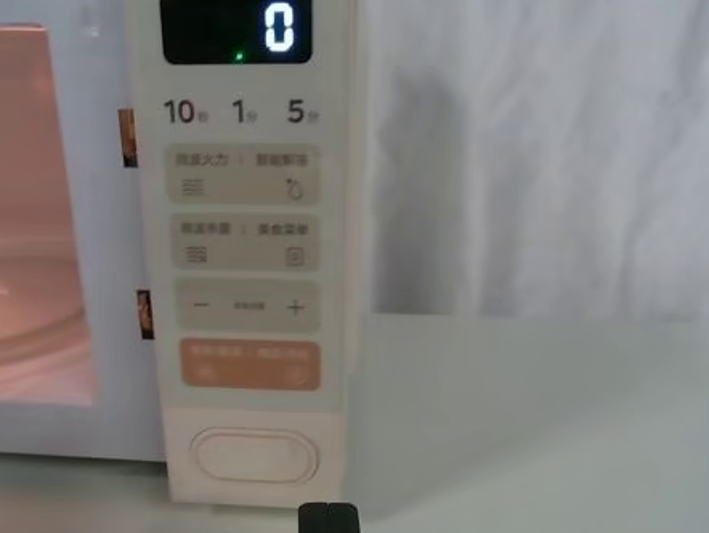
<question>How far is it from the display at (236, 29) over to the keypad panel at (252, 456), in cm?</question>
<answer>17.6 centimeters</answer>
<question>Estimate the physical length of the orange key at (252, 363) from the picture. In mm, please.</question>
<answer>59 millimeters</answer>
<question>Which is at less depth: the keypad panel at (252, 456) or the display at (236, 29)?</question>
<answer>the display</answer>
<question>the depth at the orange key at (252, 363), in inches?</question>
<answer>10.5 inches</answer>
